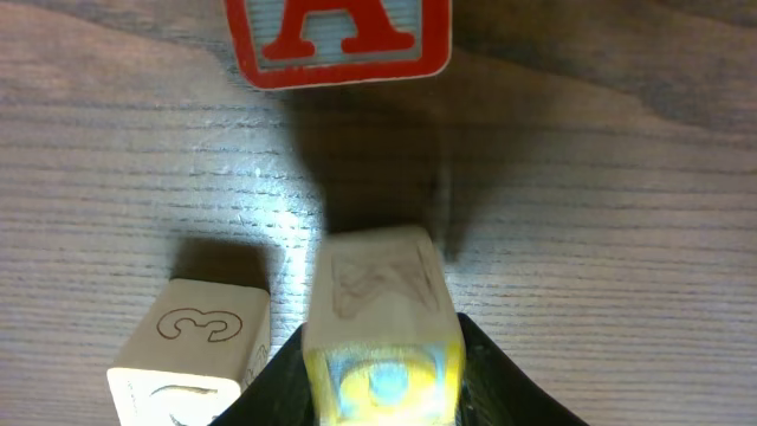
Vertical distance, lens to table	3.4 inches
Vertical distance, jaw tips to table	0.8 inches
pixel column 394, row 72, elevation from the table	1.2 inches
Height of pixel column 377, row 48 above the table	1.2 inches
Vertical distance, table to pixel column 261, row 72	1.2 inches
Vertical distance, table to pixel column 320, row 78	1.2 inches
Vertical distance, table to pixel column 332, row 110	0.0 inches
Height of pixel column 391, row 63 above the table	1.2 inches
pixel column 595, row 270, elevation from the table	0.0 inches
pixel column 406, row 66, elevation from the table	1.2 inches
